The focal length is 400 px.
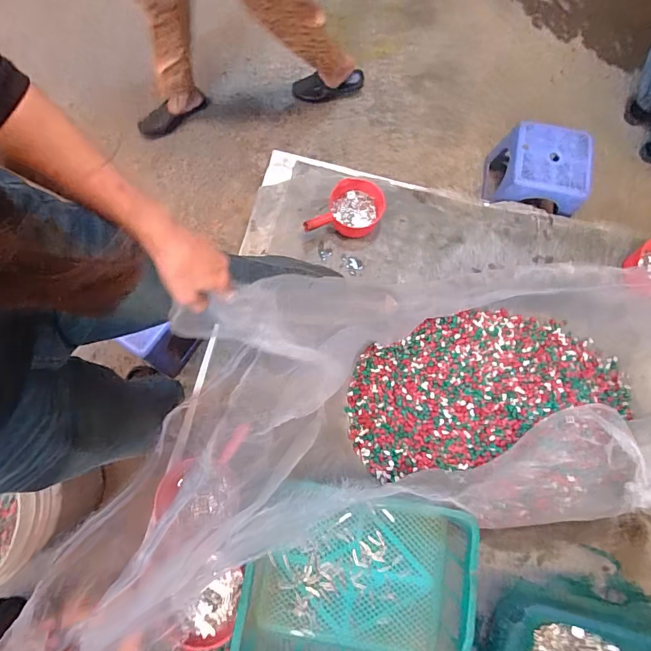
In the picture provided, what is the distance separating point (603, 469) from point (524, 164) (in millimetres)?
810

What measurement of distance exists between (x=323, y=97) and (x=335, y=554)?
140.5 cm

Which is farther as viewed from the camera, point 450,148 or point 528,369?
point 450,148

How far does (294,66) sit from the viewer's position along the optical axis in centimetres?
145.1

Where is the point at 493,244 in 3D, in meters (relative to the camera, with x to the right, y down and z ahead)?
(0.473, -0.227, 1.120)

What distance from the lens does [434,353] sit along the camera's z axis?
100.7 centimetres

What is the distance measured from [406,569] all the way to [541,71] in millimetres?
1691

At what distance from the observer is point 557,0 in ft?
4.695

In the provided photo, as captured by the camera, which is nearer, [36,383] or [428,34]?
[36,383]

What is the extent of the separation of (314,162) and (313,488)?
909mm

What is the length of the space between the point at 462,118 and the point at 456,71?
0.185m

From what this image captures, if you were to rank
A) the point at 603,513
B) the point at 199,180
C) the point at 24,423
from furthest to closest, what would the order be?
the point at 199,180
the point at 603,513
the point at 24,423

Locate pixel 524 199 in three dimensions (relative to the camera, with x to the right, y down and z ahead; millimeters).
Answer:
(570, -362, 1140)

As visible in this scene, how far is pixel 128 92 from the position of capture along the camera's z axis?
125.6 centimetres

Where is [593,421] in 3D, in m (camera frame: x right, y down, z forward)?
(0.601, 0.215, 0.895)

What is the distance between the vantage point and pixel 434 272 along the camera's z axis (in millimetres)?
1129

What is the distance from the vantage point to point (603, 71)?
1.414m

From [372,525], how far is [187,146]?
1.270m

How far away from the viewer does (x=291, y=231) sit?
1.133 m

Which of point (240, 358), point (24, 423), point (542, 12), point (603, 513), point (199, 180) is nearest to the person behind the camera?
point (24, 423)

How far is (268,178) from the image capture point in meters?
1.172

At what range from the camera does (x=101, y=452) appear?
602 millimetres

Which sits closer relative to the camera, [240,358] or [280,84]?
[240,358]
